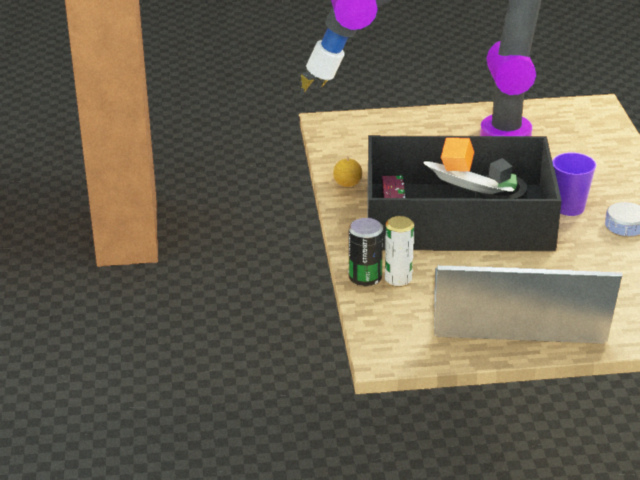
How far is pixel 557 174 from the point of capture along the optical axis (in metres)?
2.843

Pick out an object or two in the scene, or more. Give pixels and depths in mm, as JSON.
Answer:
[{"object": "block", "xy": [457, 154], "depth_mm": 2850}]

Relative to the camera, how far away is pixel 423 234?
2.764 meters

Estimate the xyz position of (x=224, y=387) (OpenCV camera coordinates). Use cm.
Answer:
(-25.1, 38.8, 363.0)

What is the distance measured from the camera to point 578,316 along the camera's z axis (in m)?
2.469

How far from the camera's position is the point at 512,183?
9.365 feet

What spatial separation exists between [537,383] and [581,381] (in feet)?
0.384

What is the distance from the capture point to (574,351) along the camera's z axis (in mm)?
2510

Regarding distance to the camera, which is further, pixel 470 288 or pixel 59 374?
pixel 59 374

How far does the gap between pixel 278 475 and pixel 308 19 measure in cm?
262.5

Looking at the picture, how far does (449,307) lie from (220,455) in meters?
1.130

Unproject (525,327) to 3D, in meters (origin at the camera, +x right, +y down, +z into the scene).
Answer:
(0.374, 0.159, 2.507)

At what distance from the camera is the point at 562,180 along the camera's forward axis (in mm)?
2839

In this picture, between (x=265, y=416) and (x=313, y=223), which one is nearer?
(x=265, y=416)

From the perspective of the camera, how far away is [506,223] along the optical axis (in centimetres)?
274.5

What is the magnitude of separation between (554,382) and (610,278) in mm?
1300

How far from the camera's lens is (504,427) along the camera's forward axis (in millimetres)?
3489

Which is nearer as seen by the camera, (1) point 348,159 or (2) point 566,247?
(2) point 566,247
